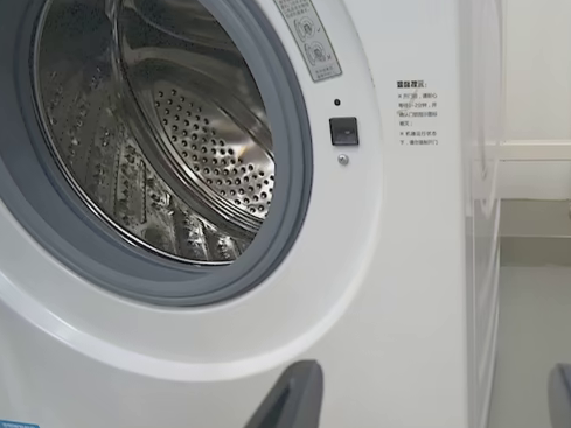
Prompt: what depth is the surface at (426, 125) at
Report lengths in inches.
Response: 16.3 inches.

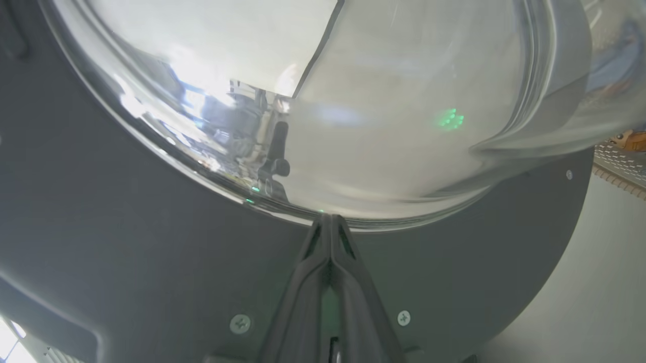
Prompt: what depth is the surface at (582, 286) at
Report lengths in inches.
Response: 14.0 inches.

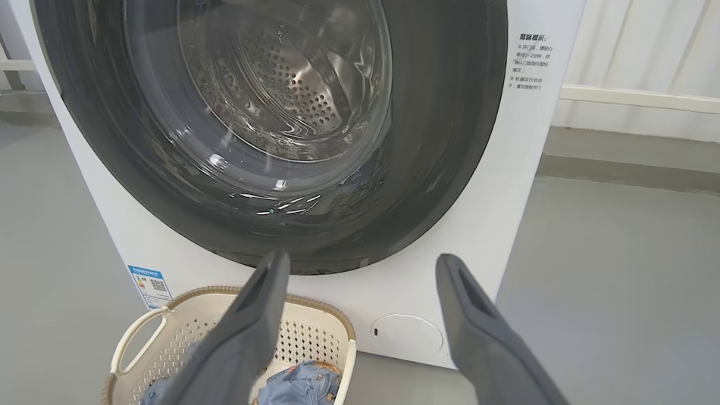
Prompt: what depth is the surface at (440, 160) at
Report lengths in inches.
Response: 13.4 inches.

